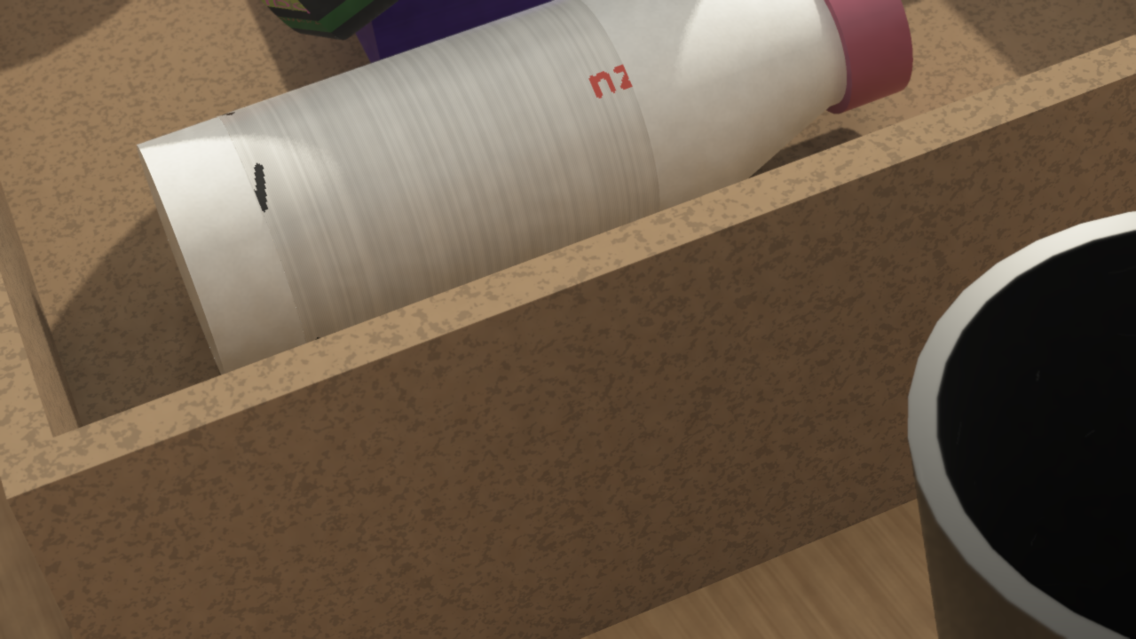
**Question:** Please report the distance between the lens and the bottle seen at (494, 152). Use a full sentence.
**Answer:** The camera's distance to the bottle seen at (494, 152) comes out to 0.345m.

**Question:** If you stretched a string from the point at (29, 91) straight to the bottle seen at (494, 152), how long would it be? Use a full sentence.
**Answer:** The 3D distance between the point at (29, 91) and the bottle seen at (494, 152) comes to 0.144m.

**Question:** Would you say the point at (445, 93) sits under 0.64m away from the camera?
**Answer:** yes

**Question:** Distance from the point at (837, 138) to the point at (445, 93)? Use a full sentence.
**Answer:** The vector from the point at (445, 93) to the point at (837, 138) has a length of 0.090m.

